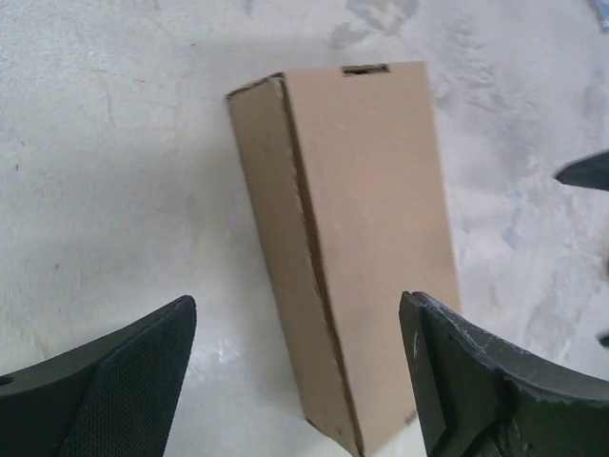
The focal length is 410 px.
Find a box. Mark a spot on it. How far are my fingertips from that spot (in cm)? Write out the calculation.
Where the fingertips would meet: pixel (304, 299), depth ≈ 14.8 cm
Box: pixel (335, 124), depth ≈ 17.3 cm
Ahead = object depth − fingertip depth = 17.3 − 14.8 = 2.5 cm
Right of the fingertips ≈ 1.2 cm
Down from the fingertips ≈ -7.0 cm
Straight-line distance = √(ahead² + right² + down²) = √(2.5² + 1.2² + (-7.0)²) = 7.5 cm
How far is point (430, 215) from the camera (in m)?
0.217
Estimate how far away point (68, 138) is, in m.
0.155
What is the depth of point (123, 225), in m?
0.169
